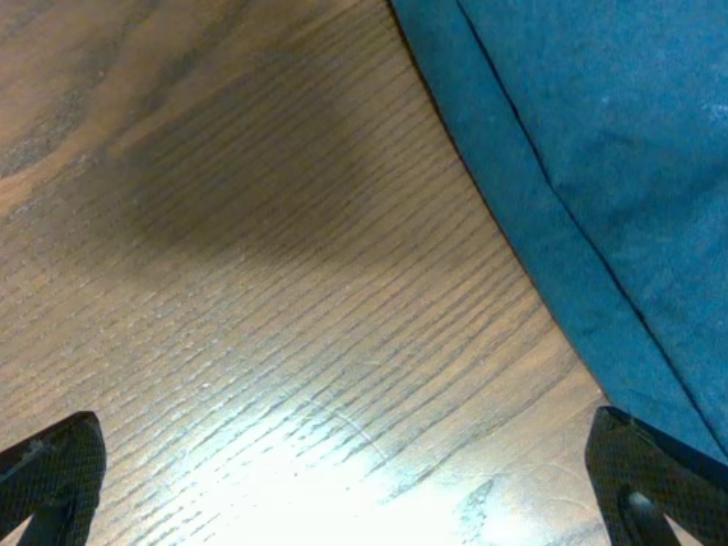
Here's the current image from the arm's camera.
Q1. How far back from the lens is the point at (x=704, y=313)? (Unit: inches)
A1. roughly 7.7 in

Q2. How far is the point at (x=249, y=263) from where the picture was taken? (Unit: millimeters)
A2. roughly 178 mm

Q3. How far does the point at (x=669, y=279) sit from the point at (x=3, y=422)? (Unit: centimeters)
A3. roughly 25.0 cm

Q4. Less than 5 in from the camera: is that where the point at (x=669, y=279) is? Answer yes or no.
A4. no

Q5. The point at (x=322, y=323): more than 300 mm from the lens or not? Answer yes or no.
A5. no

